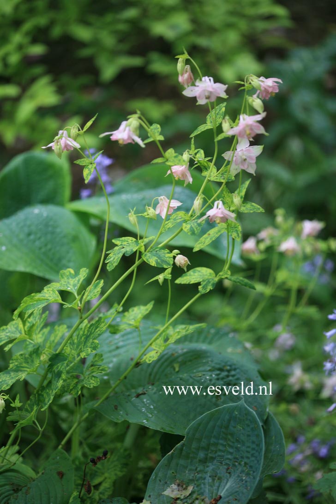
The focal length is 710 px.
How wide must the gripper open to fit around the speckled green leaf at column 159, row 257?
20 millimetres
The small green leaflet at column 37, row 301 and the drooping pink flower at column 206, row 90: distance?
279 millimetres
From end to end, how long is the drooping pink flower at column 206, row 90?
42 millimetres
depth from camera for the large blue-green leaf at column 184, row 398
805 millimetres
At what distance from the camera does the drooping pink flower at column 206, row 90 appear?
687 millimetres
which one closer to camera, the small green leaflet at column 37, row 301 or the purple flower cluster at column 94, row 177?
the small green leaflet
